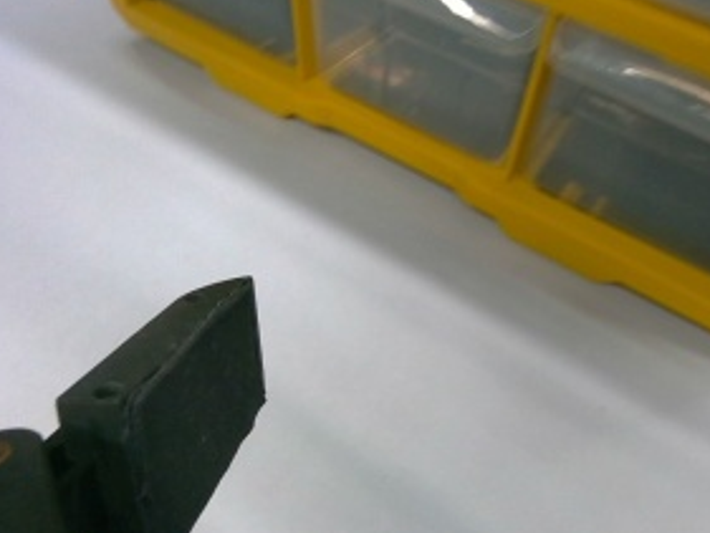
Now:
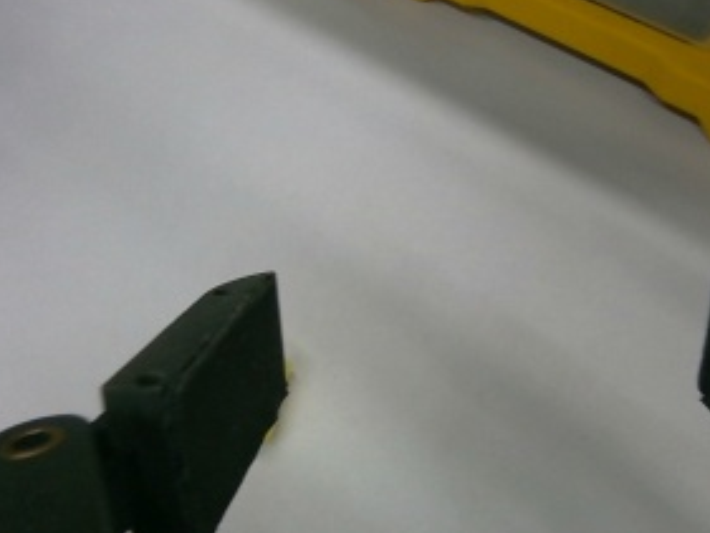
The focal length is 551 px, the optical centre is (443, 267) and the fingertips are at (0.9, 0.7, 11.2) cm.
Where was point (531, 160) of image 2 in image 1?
[364, 252]
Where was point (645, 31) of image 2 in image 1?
[451, 152]
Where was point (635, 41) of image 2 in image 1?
[443, 159]
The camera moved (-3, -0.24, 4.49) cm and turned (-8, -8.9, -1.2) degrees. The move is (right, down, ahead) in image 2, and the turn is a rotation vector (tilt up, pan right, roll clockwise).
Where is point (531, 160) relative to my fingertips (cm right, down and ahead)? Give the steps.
In image 1: (364, 252)
Lens distortion: small
Without the rotation = (364, 252) rotated by (8, 8.9, 1.2) degrees = (451, 174)
Shift in x = 451 - 531 = -80 px
Pixels from centre = 451 - 443 = 8 px
Depth = (focal length * move right - pixels from centre * move ahead) / shift = (551 * (-3) - 8 * 4.49) / (-80) = (-1653 - 35.92) / (-80) = -1688.92 / (-80) = 21.1 cm
Right of the camera = (x - centre x) * depth / focal length = (531 - 443) * 21.1 / 551 = 3.4 cm
Down from the camera = (y - centre y) * depth / focal length = (160 - 267) * 21.1 / 551 = -4.1 cm
From the fingertips = (right, down, depth) - fingertips = (3.4, -4.1, 21.1) - (0.9, 0.7, 11.2) = (2.5, -4.8, 9.9) cm
Would the fingertips close on that exact spot? no
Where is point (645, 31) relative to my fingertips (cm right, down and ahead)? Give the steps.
In image 1: (451, 152)
Lens distortion: small
Without the rotation = (451, 152) rotated by (8, 8.9, 1.2) degrees = (543, 67)
Shift in x = 543 - 645 = -102 px
Pixels from centre = 543 - 443 = 100 px
Depth = (focal length * move right - pixels from centre * move ahead) / shift = (551 * (-3) - 100 * 4.49) / (-102) = (-1653 - 449) / (-102) = -2102 / (-102) = 20.6 cm
Right of the camera = (x - centre x) * depth / focal length = (645 - 443) * 20.6 / 551 = 7.6 cm
Down from the camera = (y - centre y) * depth / focal length = (31 - 267) * 20.6 / 551 = -8.8 cm
From the fingertips = (right, down, depth) - fingertips = (7.6, -8.8, 20.6) - (0.9, 0.7, 11.2) = (6.7, -9.5, 9.4) cm
Would the fingertips close on that exact spot? no
